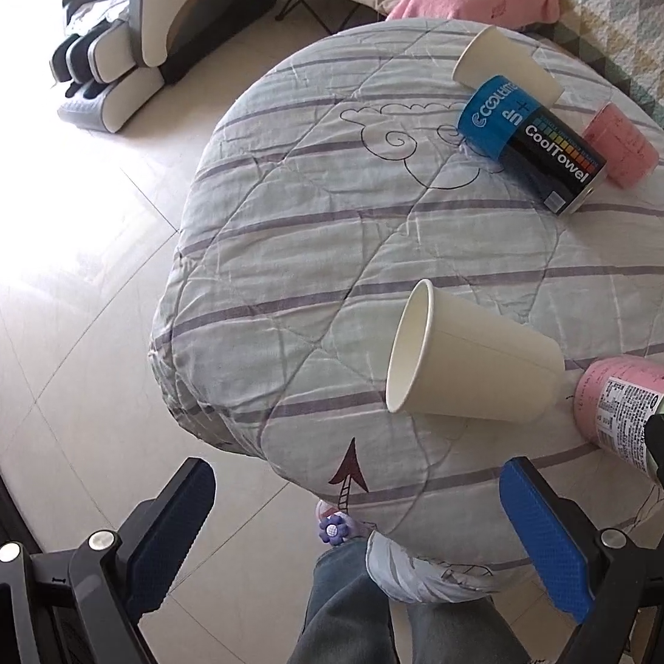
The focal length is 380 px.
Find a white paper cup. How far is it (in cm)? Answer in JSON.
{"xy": [458, 358], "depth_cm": 16.8}
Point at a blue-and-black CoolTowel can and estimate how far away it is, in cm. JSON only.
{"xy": [502, 119], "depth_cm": 21.4}
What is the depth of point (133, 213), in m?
1.063
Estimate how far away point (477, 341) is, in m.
0.170
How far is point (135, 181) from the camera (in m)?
1.089
